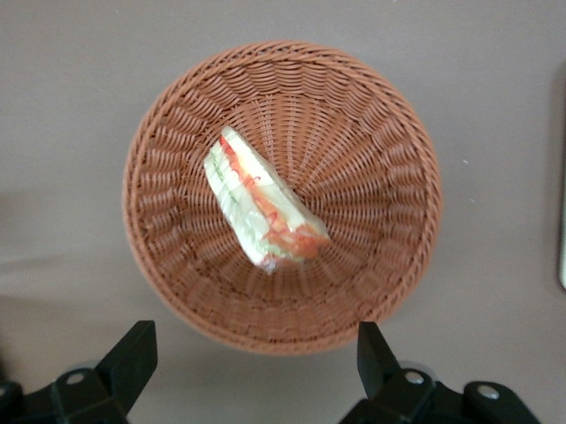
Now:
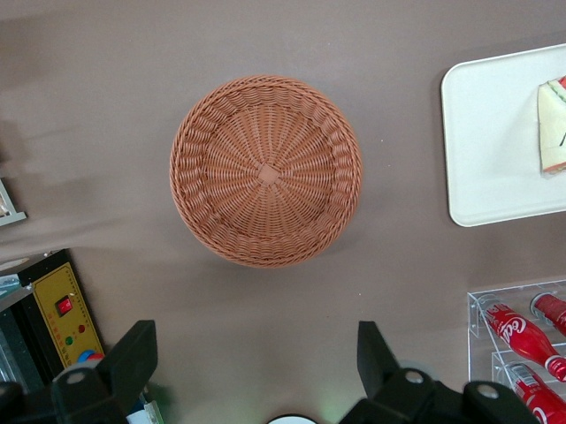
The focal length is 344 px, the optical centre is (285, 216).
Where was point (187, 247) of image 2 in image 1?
[153, 305]
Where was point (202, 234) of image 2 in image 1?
[172, 297]
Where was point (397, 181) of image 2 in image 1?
[483, 225]
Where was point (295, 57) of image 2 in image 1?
[339, 20]
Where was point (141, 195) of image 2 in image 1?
[86, 225]
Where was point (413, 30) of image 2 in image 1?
out of view
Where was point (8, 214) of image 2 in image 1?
out of view
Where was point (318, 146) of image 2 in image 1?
[367, 164]
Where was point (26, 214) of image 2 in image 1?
out of view
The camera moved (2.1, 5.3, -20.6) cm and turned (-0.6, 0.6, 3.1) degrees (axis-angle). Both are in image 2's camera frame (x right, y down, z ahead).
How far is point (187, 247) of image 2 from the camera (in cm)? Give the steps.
In image 1: (153, 305)
Lens distortion: small
Without the rotation = (153, 305) rotated by (0.6, -0.6, -3.1) degrees = (154, 309)
Parallax in y = 309 - 247 = 62 px
Pixels from centre = 309 - 216 = 93 px
Depth = (focal length · move down - pixels from centre · move ahead) / parallax = (344 · 5.3 - 93 · (-20.6)) / 62 = (1823.2 - (-1915.8)) / 62 = 3739 / 62 = 60.3 cm
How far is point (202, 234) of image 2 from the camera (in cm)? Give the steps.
In image 1: (172, 297)
Lens distortion: small
Without the rotation = (172, 297) rotated by (0.6, -0.6, -3.1) degrees = (173, 300)
Parallax in y = 300 - 234 = 66 px
Pixels from centre = 300 - 216 = 84 px
Depth = (focal length · move down - pixels from centre · move ahead) / parallax = (344 · 5.3 - 84 · (-20.6)) / 66 = (1823.2 - (-1730.4)) / 66 = 3553.6 / 66 = 53.8 cm
